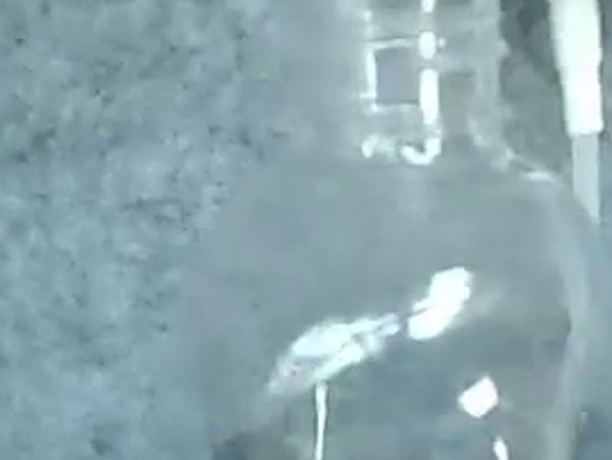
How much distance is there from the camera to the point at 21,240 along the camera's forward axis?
5.37 inches

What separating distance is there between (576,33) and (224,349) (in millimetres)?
58

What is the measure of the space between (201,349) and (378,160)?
37 millimetres

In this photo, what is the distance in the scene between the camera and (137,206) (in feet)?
0.439

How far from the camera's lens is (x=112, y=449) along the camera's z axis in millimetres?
141

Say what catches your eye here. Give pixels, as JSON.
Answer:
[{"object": "clear bottle", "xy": [401, 281]}]

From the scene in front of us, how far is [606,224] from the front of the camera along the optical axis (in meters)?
0.128

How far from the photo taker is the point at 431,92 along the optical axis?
0.394 ft

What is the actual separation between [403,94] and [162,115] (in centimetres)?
3.1

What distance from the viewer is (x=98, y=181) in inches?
5.26

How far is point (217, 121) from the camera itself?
13.1 centimetres

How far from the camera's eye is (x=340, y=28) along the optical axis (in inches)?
4.95

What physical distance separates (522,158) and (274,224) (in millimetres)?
31

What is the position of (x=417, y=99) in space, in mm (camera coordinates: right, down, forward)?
(13, -15, 120)

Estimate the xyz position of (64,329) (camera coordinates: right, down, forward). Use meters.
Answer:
(-0.032, 0.013, 0.138)
